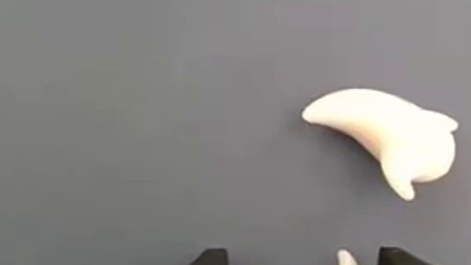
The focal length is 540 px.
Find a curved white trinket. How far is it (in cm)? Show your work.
Location: (404, 130)
Endpoints: (343, 90), (446, 173)
Size in pixels = √((446 − 343)² + (173 − 90)²) = 132 px
Physical size ≈ 2.6 cm
Depth = focal length × physical size ÷ size in pixels = 540 × 2.6 ÷ 132 = 10.6 cm
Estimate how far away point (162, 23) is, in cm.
10.7
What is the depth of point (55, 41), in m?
0.103
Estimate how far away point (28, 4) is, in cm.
10.3
